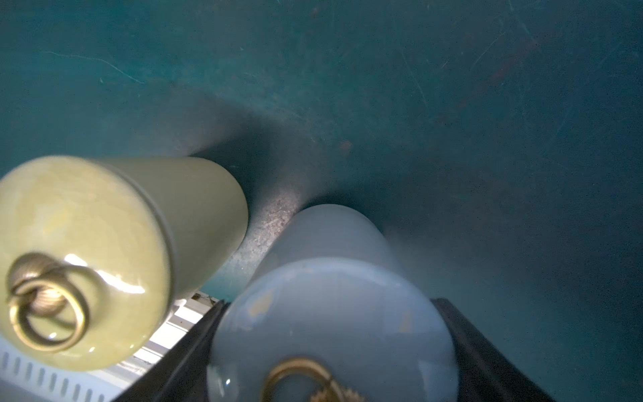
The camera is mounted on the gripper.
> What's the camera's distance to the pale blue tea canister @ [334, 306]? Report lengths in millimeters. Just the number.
63
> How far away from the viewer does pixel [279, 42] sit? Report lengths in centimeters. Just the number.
15.9
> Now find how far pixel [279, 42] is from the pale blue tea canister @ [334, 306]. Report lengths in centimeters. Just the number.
16.4
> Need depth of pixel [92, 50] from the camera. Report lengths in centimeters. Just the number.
16.5
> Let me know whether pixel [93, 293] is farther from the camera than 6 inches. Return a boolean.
false
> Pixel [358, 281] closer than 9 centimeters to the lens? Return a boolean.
true
